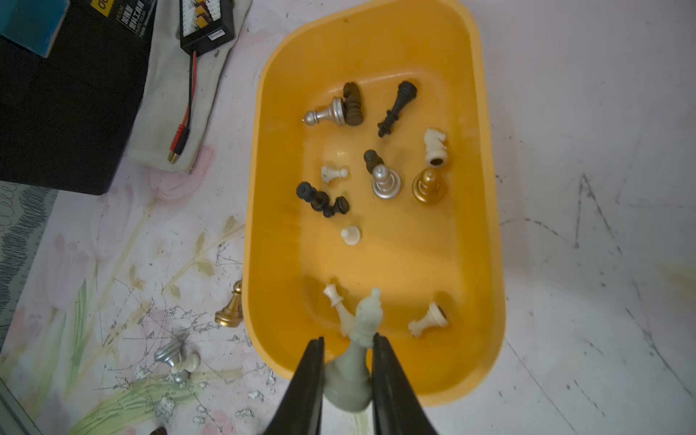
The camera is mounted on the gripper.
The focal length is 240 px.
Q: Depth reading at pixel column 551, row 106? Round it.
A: I'd estimate 7 in.
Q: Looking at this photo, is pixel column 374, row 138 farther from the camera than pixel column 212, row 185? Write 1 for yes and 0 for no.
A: 0
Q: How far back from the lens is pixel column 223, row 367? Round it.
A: It's about 10 in away.
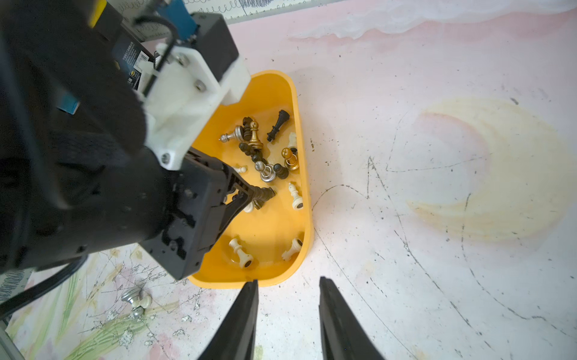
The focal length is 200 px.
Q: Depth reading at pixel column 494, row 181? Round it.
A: I'd estimate 8 in.
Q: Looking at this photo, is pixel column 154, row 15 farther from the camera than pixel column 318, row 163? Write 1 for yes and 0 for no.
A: 0
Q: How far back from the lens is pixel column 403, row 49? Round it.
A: It's about 11 in away.
